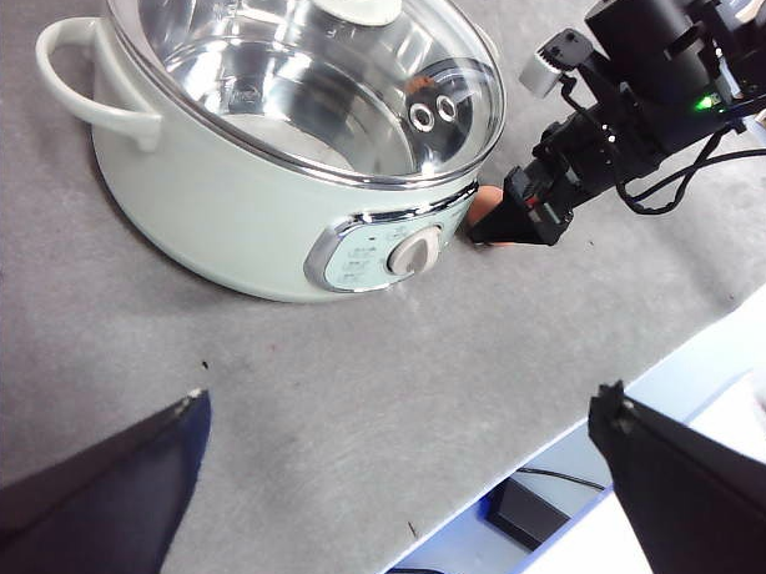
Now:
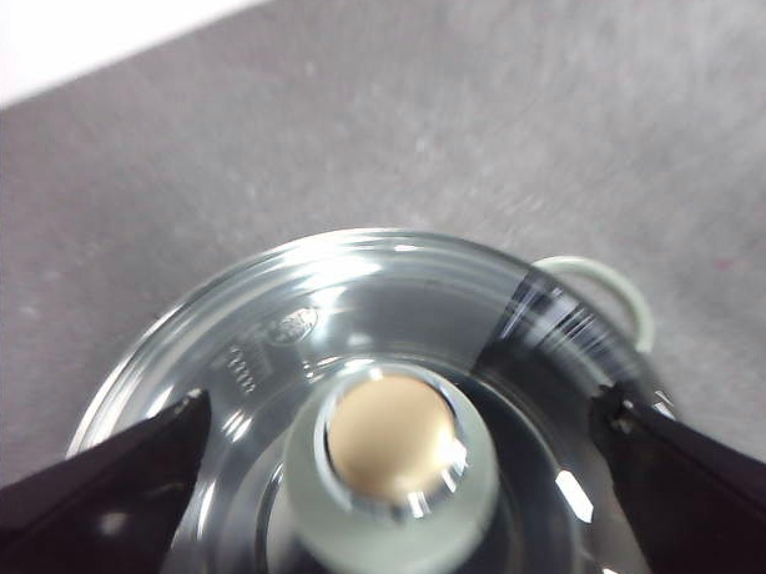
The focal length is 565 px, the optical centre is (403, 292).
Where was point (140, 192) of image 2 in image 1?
out of view
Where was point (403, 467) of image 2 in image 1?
out of view
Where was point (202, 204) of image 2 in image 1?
out of view
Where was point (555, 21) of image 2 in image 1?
out of view
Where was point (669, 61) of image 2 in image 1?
[556, 28]
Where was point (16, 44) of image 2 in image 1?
out of view
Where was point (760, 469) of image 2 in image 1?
on the gripper
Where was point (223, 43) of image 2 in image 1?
out of view
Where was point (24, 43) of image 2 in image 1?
out of view
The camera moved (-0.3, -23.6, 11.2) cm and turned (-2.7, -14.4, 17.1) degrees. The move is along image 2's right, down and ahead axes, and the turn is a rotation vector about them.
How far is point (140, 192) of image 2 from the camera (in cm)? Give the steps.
Match in image 1: out of view, so can't triangulate
Depth by eye: about 47.3 cm
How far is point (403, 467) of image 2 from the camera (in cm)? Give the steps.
Match in image 1: out of view, so can't triangulate
Depth by eye: about 16.8 cm
